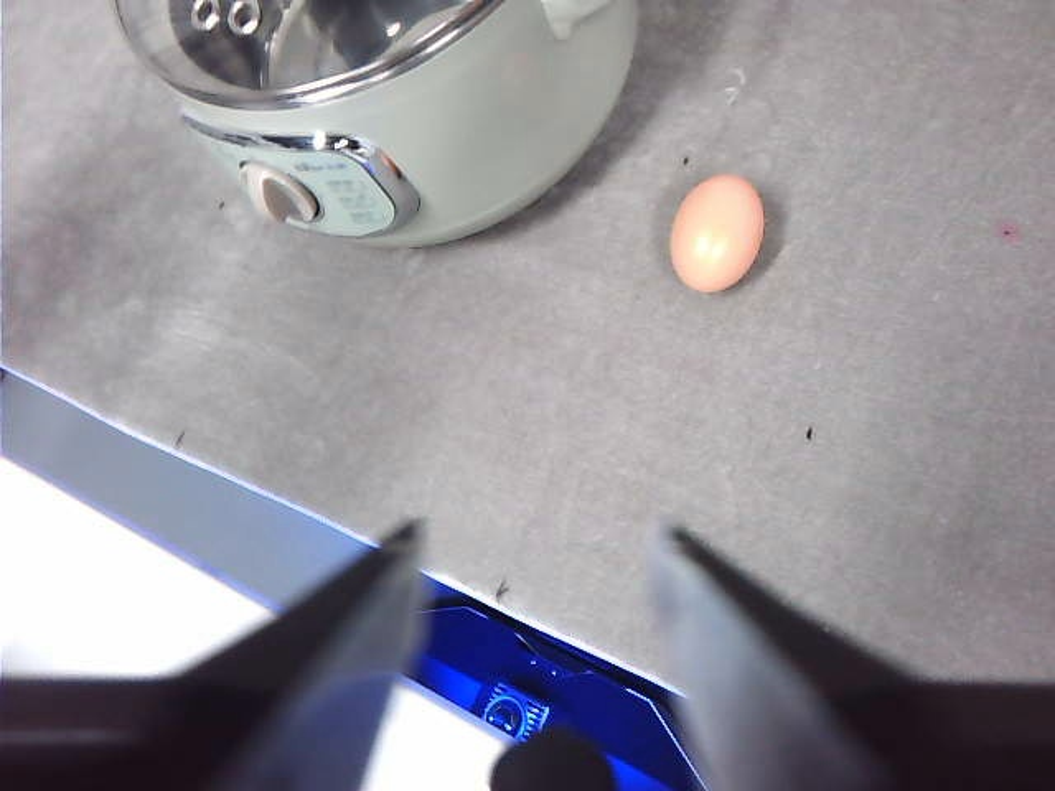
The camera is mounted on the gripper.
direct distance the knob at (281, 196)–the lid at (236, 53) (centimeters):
11.0
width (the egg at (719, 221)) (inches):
1.7
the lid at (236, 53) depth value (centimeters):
40.7
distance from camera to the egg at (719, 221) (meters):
0.351
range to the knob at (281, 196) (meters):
0.359
